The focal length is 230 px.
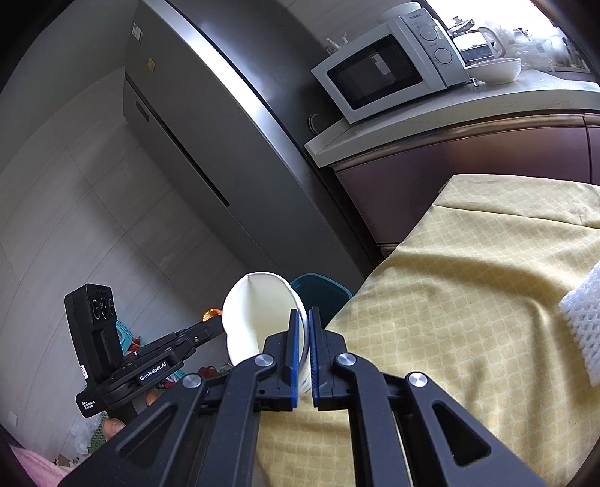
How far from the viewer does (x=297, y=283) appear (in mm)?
458

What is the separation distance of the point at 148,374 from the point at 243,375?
122mm

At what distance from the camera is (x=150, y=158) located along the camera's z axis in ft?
3.628

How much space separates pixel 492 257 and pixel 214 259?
4.730 ft

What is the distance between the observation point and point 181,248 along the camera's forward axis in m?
1.271

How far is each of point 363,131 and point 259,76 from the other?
36.4 centimetres

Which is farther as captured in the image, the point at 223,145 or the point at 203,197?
the point at 203,197

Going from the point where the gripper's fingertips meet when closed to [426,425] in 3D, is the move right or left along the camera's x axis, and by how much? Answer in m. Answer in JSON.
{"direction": "right", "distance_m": 0.034}

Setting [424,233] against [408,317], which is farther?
[424,233]

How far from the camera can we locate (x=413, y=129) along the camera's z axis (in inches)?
15.70

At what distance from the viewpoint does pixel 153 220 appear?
1159 mm

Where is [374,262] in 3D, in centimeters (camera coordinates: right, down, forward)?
(26.8, 0.8, 81.9)

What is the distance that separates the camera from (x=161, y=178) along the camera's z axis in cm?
116.2

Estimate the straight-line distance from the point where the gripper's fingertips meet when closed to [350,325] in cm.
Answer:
10.9

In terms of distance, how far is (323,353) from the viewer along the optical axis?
8.7 cm

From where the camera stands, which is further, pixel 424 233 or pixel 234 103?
pixel 234 103

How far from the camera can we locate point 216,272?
4.617 ft

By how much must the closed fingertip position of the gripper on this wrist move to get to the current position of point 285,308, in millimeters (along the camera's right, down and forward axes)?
(-11, -5, 16)

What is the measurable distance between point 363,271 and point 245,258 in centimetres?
81.9

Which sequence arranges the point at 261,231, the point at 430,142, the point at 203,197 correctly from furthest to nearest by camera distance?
the point at 203,197 > the point at 261,231 > the point at 430,142

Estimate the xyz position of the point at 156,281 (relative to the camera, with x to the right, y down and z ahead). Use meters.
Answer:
(-0.866, 0.131, 1.172)

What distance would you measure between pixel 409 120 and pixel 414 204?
9.34 inches

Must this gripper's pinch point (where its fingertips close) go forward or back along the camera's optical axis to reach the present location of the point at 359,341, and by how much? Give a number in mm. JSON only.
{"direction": "forward", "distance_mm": 69}

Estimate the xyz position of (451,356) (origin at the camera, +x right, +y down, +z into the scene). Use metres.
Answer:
(0.112, 0.072, 0.135)

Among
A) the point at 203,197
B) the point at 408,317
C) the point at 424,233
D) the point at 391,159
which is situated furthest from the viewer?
the point at 203,197

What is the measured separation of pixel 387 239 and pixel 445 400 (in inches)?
28.28

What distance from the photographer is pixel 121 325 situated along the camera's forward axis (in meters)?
0.932
